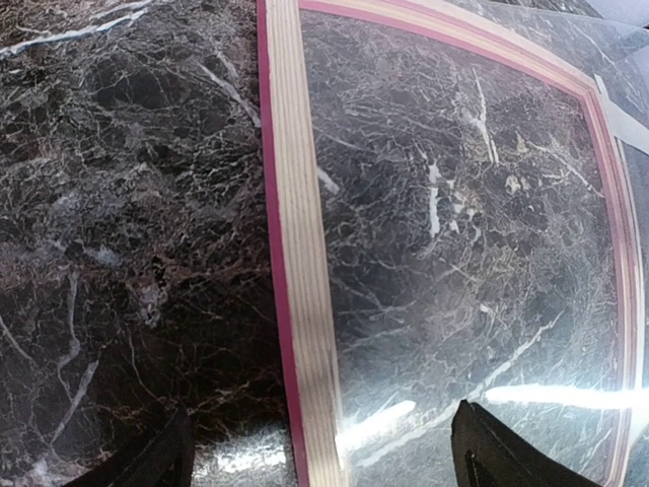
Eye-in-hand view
The estimated depth of pixel x=370, y=446 from the camera is 14.0 cm.
The range from the camera to pixel x=54, y=228 is 10.9 cm.
Taking pixel x=159, y=141 as the reference, pixel x=546, y=444 is farther away by 5.5 cm.
By my estimate, pixel x=411, y=446 is 14.7 cm from the camera.
The vector from pixel x=411, y=446 to pixel x=370, y=446 has a length of 2.4 cm.
